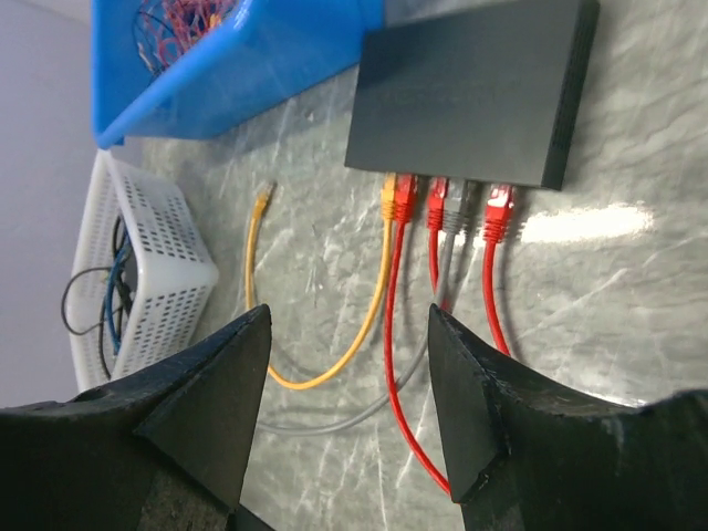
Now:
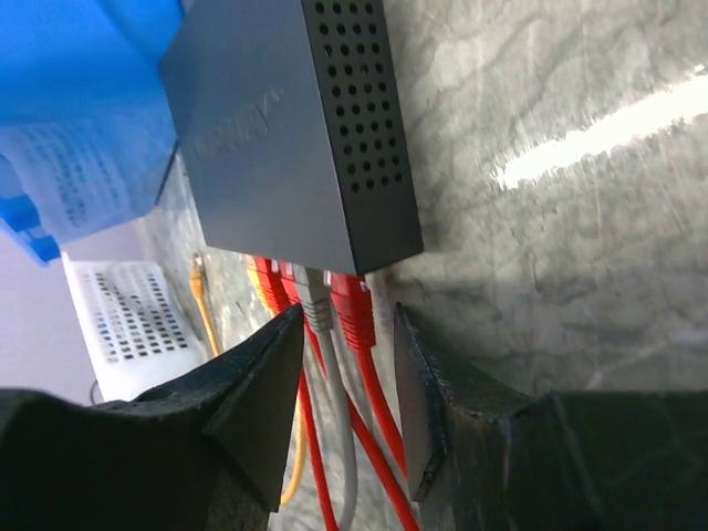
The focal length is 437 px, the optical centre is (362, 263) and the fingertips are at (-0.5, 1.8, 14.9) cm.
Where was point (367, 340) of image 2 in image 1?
[501, 237]
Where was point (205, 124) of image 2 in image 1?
[407, 84]
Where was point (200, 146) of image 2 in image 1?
[391, 96]
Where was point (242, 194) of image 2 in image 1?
[438, 131]
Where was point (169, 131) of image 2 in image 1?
[307, 79]
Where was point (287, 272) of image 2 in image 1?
[439, 190]
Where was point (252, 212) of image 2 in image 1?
[443, 145]
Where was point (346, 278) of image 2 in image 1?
[508, 196]
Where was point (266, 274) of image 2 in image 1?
[406, 192]
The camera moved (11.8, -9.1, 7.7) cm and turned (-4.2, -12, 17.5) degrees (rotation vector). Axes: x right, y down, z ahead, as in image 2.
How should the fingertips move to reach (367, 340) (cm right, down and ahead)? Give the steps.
In image 1: (501, 237)
Lens distortion: small
Corrected for the turn = (501, 237) rotated by (4.2, 12, -17.5) degrees = (590, 141)
Shift in x = 590 - 367 = 223 px
Pixels from centre = 590 - 362 = 228 px
Depth = (focal length * move right - pixels from centre * move ahead) / shift = (437 * 11.8 - 228 * 7.7) / 223 = (5156.6 - 1755.6) / 223 = 3401 / 223 = 15.3 cm
Right of the camera = (x - centre x) * depth / focal length = (367 - 362) * 15.3 / 437 = 0.2 cm
Down from the camera = (y - centre y) * depth / focal length = (340 - 263) * 15.3 / 437 = 2.7 cm
Offset = (right, down, depth) - fingertips = (0.2, 2.7, 15.3) - (-0.5, 1.8, 14.9) = (0.7, 0.9, 0.4) cm
Between the fingers? yes
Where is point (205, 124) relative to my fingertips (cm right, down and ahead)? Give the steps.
In image 1: (407, 84)
Lens distortion: small
Corrected for the turn = (407, 84) rotated by (4.2, 12, -17.5) degrees = (439, 19)
Shift in x = 439 - 205 = 234 px
Pixels from centre = 439 - 362 = 77 px
Depth = (focal length * move right - pixels from centre * move ahead) / shift = (437 * 11.8 - 77 * 7.7) / 234 = (5156.6 - 592.9) / 234 = 4563.7 / 234 = 19.5 cm
Right of the camera = (x - centre x) * depth / focal length = (205 - 362) * 19.5 / 437 = -7.0 cm
Down from the camera = (y - centre y) * depth / focal length = (124 - 263) * 19.5 / 437 = -6.2 cm
Offset = (right, down, depth) - fingertips = (-7.0, -6.2, 19.5) - (-0.5, 1.8, 14.9) = (-6.5, -8.0, 4.6) cm
Between the fingers? no
